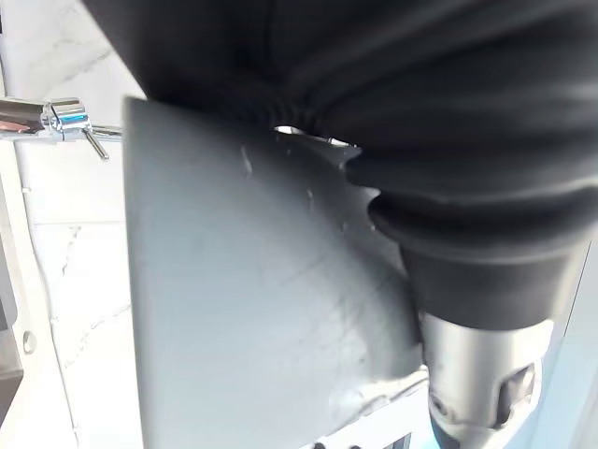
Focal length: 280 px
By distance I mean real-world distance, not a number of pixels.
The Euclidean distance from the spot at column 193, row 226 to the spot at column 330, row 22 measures 0.051 m.
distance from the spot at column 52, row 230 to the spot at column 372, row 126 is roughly 0.552 m
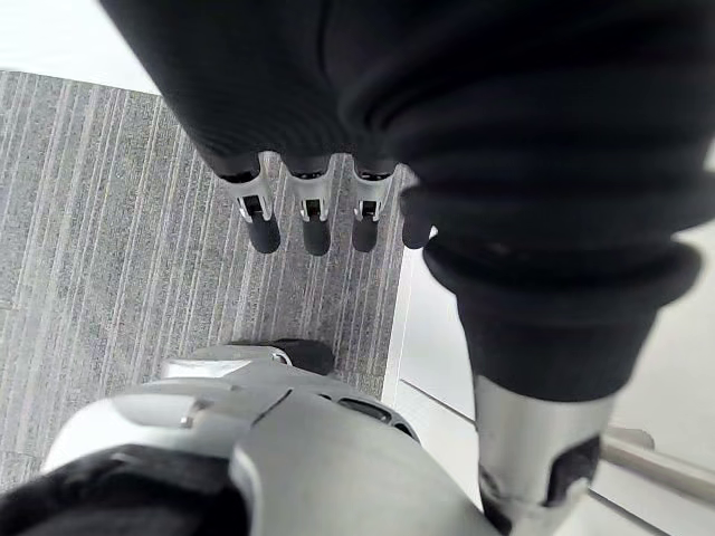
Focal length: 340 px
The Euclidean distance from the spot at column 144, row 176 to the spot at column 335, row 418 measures 0.597 m.
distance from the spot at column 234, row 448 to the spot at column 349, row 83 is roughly 0.070 m
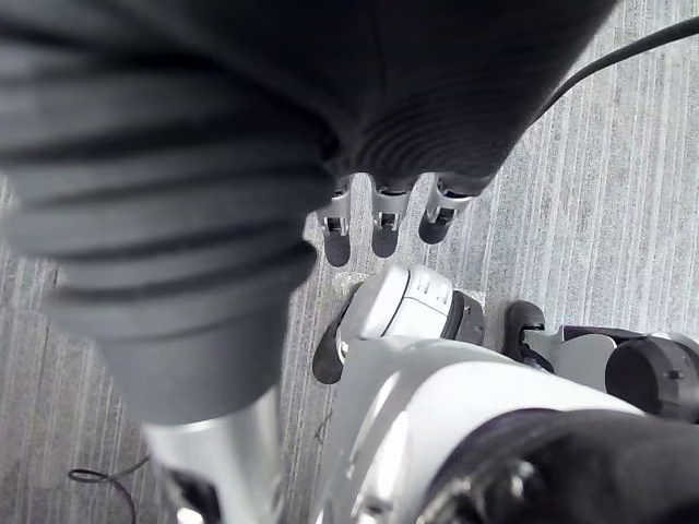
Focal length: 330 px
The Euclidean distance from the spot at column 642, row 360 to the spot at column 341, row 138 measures 0.395 m.
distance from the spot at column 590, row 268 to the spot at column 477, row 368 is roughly 0.666 m
